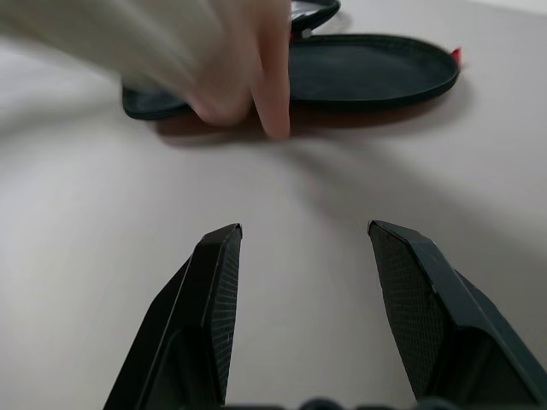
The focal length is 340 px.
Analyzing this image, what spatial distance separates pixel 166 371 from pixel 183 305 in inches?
0.48

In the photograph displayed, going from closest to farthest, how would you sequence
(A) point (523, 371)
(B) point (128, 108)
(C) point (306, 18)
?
(A) point (523, 371)
(B) point (128, 108)
(C) point (306, 18)

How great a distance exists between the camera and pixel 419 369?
6.9cm

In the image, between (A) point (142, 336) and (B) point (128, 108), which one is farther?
(B) point (128, 108)

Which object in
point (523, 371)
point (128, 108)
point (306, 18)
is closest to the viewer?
point (523, 371)

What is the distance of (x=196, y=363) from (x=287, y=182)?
15.8 centimetres

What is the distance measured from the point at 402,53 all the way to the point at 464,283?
0.977 ft

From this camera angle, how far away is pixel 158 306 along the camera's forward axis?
2.61 inches

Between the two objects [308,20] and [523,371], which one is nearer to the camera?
[523,371]

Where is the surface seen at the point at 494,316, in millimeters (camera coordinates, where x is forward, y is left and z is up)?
(61, -42, -21)

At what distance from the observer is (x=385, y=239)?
90 mm

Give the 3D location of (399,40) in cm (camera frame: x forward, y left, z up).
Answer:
(31.7, -12.4, 15.6)

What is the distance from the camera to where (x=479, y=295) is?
0.07 m

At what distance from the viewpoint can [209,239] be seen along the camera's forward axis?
3.30 inches

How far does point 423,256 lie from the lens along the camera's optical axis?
0.07 meters

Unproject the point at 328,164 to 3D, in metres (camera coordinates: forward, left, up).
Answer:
(0.219, -0.039, 0.026)

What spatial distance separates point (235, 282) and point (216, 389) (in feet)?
0.09

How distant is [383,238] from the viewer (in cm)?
9.2

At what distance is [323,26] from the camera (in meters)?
0.41

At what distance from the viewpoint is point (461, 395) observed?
0.206 feet
